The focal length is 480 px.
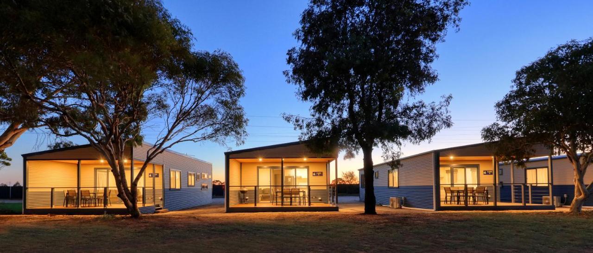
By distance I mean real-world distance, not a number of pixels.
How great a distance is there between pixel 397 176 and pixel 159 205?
1144cm

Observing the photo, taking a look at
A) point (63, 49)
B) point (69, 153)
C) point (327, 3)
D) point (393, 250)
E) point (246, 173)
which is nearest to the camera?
point (393, 250)

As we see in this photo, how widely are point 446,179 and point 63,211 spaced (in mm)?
16520

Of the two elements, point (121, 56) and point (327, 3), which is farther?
point (327, 3)

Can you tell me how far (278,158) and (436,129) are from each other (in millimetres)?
6528

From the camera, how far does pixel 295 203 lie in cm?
1984

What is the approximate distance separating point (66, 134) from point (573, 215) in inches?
660

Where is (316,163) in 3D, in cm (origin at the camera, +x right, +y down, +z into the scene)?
(88, 165, 2142)

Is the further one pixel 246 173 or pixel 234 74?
pixel 246 173

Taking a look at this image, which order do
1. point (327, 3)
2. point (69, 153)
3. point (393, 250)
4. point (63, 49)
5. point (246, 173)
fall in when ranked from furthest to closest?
point (246, 173), point (69, 153), point (327, 3), point (63, 49), point (393, 250)

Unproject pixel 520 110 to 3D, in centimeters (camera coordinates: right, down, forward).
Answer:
(725, -52, 1545)

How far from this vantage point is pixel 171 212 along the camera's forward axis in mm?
19609

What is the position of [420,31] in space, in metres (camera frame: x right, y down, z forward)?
(3.87, -2.97, 14.89)

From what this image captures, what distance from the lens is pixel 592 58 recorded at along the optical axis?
559 inches

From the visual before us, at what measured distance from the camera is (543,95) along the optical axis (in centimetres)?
1516

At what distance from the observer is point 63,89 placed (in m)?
14.0

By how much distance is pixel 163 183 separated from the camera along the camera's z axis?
20906 millimetres

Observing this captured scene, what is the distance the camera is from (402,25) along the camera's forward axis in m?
14.6

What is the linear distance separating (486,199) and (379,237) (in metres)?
10.2

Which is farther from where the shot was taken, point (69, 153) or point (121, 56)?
point (69, 153)

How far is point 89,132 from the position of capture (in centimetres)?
1440

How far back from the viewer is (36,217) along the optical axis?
16.3 m

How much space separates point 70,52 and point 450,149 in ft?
44.5
